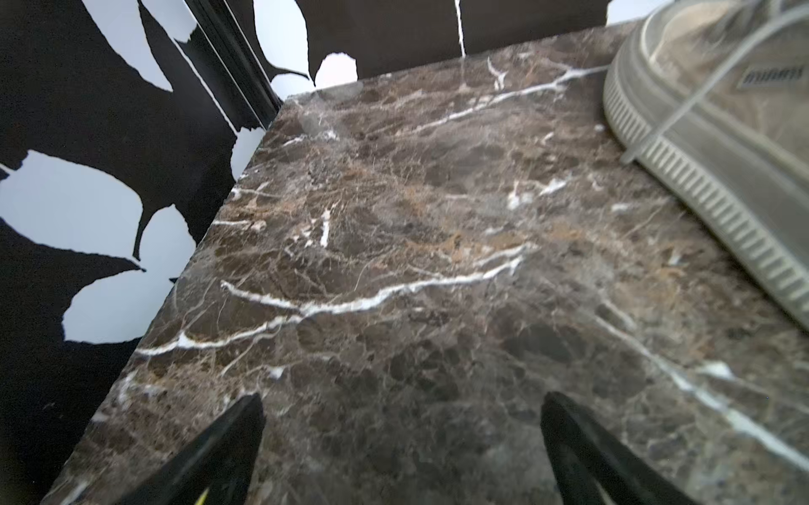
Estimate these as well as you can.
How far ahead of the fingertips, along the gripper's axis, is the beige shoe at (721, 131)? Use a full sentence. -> Only counting the approach direction, the beige shoe at (721, 131) is forward of the fingertip plane by 97 mm.
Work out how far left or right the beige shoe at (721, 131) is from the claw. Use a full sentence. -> I need to move sideways to line up with the beige shoe at (721, 131), and the move is 173 mm right.
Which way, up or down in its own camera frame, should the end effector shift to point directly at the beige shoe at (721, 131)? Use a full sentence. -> In the wrist camera image, pointing straight at the beige shoe at (721, 131) requires the gripper to move up.
